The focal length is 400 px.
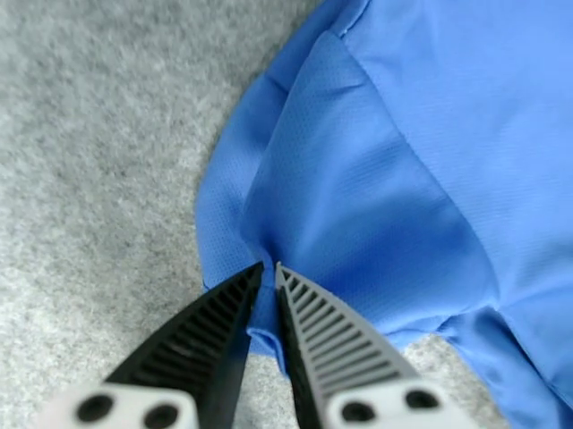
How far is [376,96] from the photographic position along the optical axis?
0.16 m

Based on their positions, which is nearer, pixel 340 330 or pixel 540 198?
pixel 340 330

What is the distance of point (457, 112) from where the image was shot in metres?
0.16

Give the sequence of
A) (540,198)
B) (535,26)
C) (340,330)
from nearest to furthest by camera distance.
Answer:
(340,330) → (535,26) → (540,198)

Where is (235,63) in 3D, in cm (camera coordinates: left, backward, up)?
(2.0, -15.7, 5.9)

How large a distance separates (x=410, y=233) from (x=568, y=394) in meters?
0.11

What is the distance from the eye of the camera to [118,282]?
0.19 m

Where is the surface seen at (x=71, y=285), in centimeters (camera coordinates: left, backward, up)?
(10.0, -18.9, -3.3)

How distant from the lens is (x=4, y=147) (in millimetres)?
167

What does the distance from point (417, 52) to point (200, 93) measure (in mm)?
85

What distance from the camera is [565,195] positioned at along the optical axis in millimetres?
174

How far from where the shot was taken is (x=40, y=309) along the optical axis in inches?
7.57

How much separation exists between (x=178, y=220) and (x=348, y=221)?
0.07 meters

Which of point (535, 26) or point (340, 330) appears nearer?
point (340, 330)

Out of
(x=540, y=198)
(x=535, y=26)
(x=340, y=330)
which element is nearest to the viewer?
(x=340, y=330)

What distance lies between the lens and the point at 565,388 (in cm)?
19.2

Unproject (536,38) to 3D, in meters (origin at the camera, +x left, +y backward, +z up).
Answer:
(-0.094, -0.152, 0.066)

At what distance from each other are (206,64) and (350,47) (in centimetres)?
5.5

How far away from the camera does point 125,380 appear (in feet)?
0.26

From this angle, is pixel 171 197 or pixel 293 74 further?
pixel 171 197

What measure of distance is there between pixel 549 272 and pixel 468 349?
0.05m

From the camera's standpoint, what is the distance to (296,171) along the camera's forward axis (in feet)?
0.51

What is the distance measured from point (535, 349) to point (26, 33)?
256 mm
